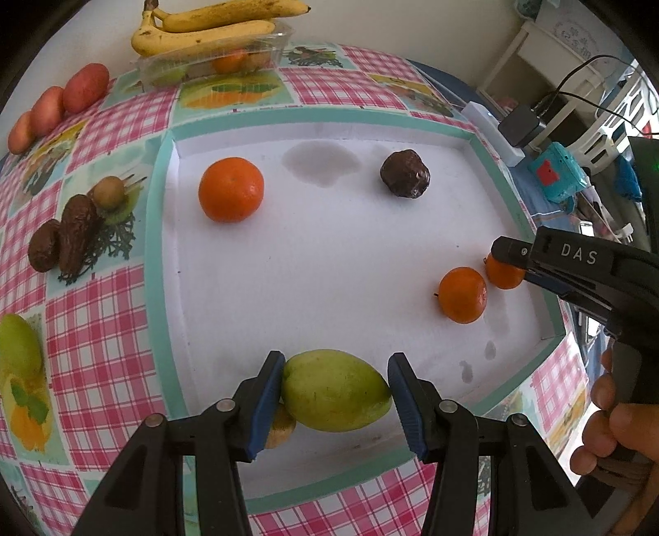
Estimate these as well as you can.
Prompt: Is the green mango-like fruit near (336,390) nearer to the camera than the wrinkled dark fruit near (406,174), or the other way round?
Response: The green mango-like fruit

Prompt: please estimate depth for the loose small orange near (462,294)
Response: 13.9 cm

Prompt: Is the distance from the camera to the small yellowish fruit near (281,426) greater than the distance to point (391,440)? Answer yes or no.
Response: No

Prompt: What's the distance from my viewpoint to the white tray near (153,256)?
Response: 10.5 cm

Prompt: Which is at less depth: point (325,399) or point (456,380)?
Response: Point (325,399)

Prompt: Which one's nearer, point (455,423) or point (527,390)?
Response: Point (455,423)

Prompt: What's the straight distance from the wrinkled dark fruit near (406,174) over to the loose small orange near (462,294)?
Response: 8.8 cm

